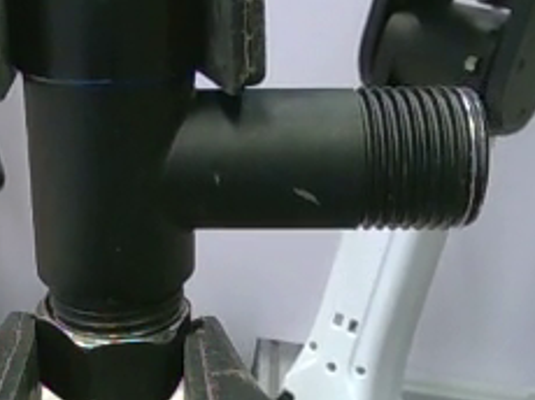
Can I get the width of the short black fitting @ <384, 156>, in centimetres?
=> 1.8 cm
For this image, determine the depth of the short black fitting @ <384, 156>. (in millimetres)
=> 118 mm
